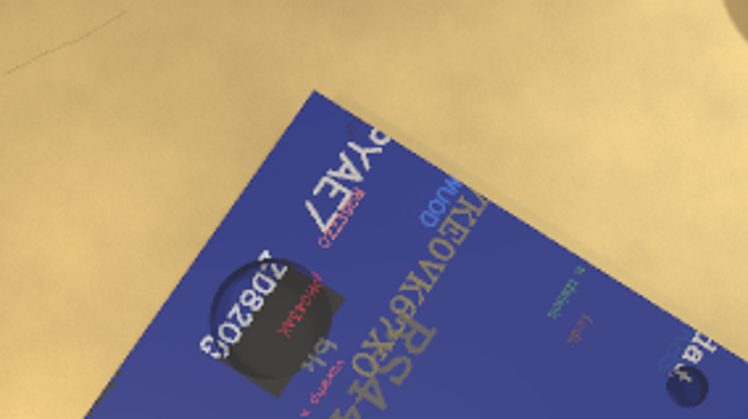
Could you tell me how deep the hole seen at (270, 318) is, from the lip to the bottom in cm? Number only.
1.0
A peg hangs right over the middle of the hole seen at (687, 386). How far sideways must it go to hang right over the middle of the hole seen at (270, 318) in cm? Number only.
13.9
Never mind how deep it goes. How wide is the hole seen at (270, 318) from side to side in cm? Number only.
4.0
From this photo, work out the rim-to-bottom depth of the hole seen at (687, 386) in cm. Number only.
1.2
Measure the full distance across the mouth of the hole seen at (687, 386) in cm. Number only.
1.4
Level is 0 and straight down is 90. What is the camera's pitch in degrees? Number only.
76
